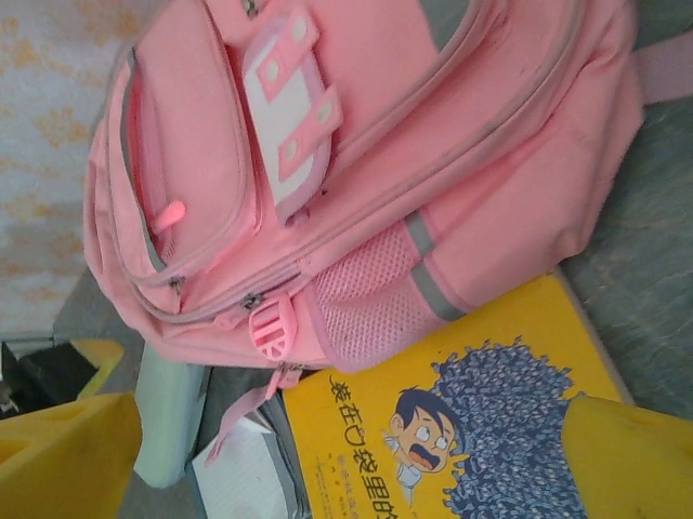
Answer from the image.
[request] which one closer to camera, the spot at 340,407 or the spot at 248,424? Reply in plain English.
[reply] The spot at 340,407, it seems.
[request] Calculate the distance from the spot at 379,35 to the spot at 195,311. Use cm. Reply in plain English.
[reply] I'd say 21.2 centimetres.
[request] What distance separates the spot at 195,311 from the camera in cm? Reply in plain English.
[reply] Estimated at 29.5 centimetres.
